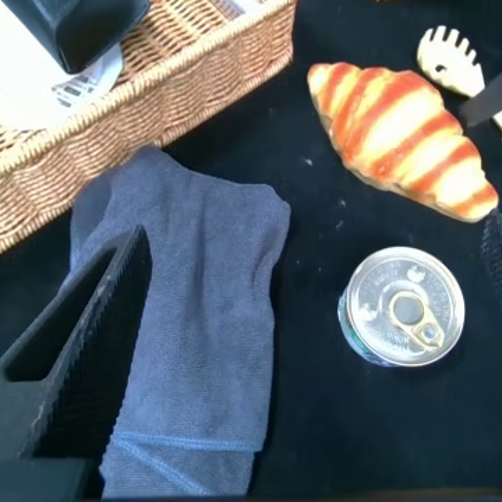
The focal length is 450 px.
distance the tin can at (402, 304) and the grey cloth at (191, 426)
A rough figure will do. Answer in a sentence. They're about 5 in apart.
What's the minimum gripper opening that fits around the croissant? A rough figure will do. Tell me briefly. Somewhere near 3 in.
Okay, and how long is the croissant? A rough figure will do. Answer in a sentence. My estimate is 5 in.
